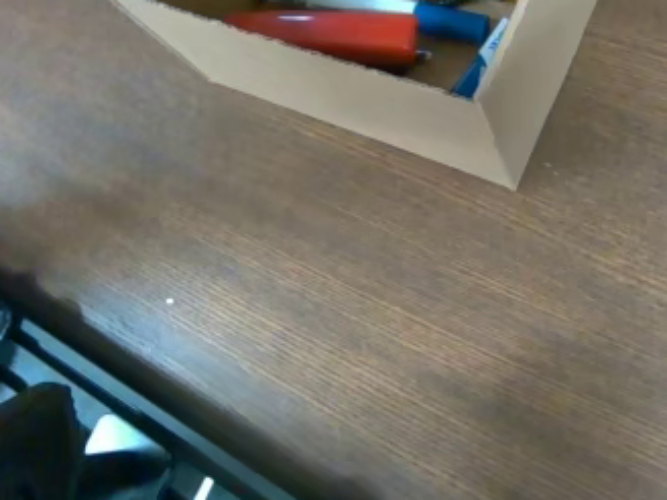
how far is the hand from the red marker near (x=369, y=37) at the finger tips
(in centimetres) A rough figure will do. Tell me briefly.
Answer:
The distance separating the red marker near (x=369, y=37) from the fingertips is 25 cm.
